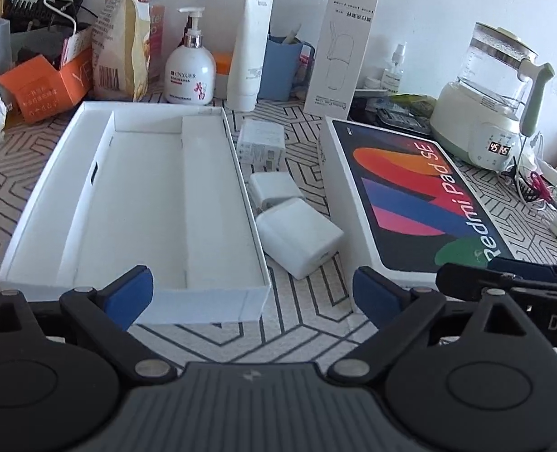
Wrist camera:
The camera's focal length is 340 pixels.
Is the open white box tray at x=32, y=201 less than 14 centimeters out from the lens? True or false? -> false
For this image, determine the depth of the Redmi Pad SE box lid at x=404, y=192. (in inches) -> 12.5 inches
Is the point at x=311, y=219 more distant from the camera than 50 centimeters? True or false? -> false
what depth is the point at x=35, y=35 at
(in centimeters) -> 35.9 centimeters
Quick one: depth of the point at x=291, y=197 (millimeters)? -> 308 millimeters
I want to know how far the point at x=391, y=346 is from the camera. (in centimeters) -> 7.1 centimeters
